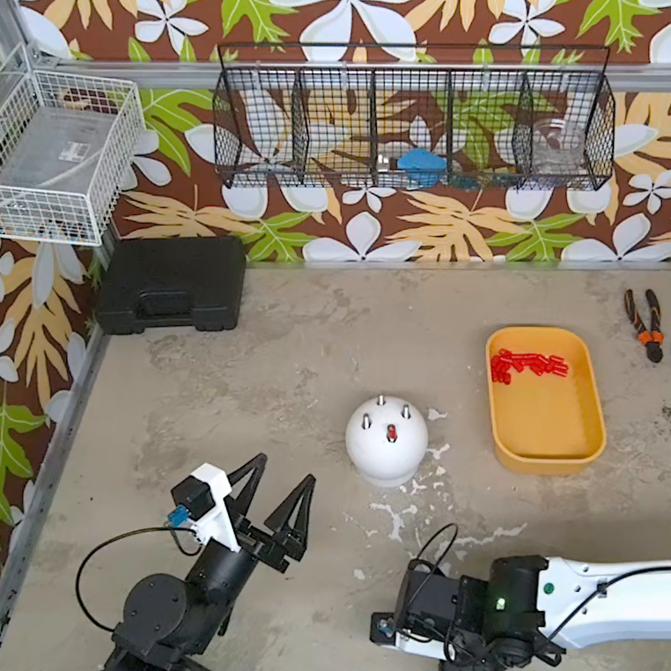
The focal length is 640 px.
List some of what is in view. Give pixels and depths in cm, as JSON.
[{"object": "white wire basket", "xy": [52, 157], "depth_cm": 87.0}, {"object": "black plastic tool case", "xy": [197, 283], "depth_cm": 120.4}, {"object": "orange handled pliers", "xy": [652, 339], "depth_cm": 110.9}, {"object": "black wire basket", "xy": [350, 117], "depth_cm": 99.6}]
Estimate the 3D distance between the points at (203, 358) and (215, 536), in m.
0.49
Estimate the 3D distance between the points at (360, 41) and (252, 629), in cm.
81.2
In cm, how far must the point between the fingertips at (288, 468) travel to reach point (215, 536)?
11.1
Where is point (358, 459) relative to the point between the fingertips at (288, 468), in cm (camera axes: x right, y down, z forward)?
7.0, 2.4, 17.2
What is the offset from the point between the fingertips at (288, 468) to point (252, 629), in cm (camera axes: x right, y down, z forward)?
-6.3, 22.8, 9.8
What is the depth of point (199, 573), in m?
0.66
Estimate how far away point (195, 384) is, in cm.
106.6
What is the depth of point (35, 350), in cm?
98.7
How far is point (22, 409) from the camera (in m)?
0.96
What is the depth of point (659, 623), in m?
0.48
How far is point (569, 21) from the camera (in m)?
0.90
